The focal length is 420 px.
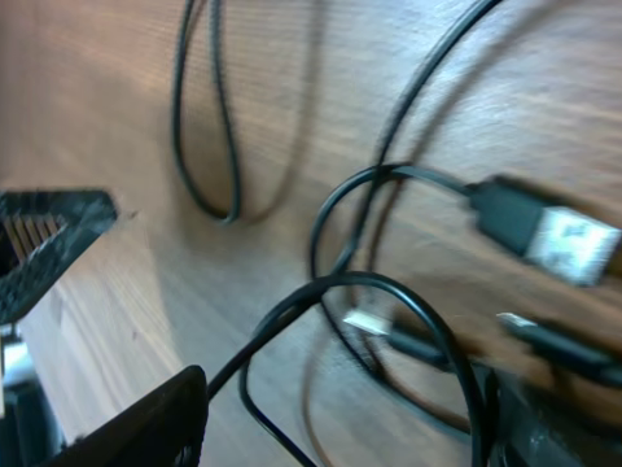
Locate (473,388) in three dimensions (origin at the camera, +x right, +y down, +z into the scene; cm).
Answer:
(4.1, 3.9, 10.2)

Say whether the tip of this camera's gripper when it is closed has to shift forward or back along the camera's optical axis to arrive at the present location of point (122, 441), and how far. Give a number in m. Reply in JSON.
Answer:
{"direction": "back", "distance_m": 0.031}

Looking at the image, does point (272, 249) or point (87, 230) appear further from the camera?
point (87, 230)

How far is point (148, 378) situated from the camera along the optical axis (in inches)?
11.19

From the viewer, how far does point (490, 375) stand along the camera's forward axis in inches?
3.41

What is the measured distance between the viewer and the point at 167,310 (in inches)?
9.77

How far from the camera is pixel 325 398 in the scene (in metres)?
0.154

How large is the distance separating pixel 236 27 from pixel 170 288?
14.2cm

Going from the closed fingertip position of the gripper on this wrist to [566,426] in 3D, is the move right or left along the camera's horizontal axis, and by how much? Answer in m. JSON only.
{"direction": "right", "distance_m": 0.032}

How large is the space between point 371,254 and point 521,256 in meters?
0.050

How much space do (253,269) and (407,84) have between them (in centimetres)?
10.0

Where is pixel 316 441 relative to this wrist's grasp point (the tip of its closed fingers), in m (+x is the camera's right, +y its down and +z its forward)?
(-0.006, 0.045, 0.066)

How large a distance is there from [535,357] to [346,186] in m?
0.073

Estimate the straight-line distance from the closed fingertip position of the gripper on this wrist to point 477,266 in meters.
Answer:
0.044

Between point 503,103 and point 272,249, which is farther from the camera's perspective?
point 272,249

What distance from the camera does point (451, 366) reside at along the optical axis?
11.0 centimetres

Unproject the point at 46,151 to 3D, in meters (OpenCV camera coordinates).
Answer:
(-0.249, -0.078, 0.418)

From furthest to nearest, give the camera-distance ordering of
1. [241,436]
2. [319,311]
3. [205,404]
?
[241,436] > [319,311] > [205,404]

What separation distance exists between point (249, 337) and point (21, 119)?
1.468 feet

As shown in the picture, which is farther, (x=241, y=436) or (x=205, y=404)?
(x=241, y=436)

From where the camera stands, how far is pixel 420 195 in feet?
0.377

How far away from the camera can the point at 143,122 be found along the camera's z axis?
0.246 metres

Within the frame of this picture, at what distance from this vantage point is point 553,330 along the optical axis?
9.2cm

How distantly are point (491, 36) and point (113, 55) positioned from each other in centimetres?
24.7

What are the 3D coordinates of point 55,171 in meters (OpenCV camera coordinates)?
(-0.232, -0.056, 0.402)

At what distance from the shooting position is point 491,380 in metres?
0.085

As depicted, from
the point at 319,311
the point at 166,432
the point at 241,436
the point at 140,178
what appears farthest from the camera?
the point at 140,178
